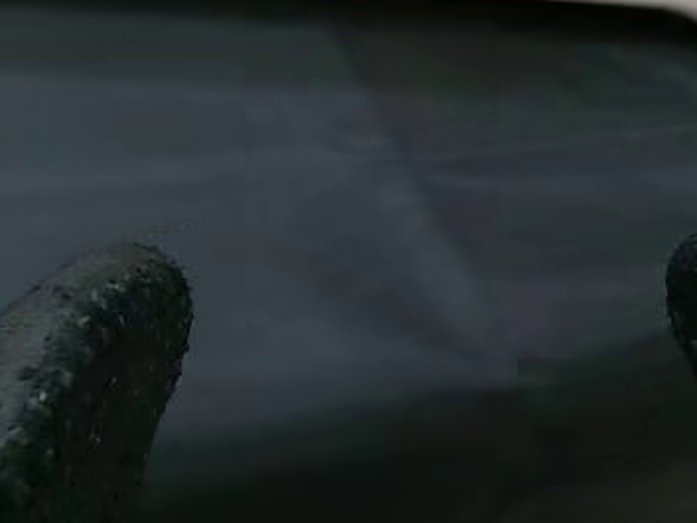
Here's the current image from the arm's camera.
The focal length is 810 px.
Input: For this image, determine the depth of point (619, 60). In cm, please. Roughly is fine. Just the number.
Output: 25
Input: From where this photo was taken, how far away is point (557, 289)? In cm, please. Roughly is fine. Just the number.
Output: 18
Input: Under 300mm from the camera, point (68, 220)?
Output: yes
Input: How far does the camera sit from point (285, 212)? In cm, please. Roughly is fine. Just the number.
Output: 19
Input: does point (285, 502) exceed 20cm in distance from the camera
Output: no
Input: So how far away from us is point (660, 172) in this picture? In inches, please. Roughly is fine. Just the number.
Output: 9
